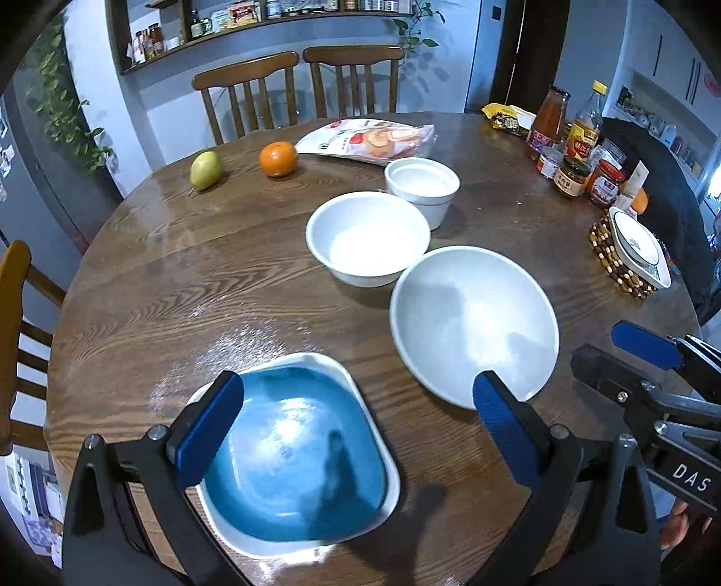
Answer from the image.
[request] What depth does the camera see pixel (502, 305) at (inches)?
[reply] 9.3 in
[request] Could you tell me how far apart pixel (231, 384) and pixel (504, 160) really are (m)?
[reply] 0.573 m
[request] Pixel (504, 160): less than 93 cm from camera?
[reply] yes
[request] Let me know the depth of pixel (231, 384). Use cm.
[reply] 9.6 cm
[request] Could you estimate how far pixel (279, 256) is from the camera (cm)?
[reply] 30.0 cm
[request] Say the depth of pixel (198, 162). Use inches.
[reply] 13.7 in
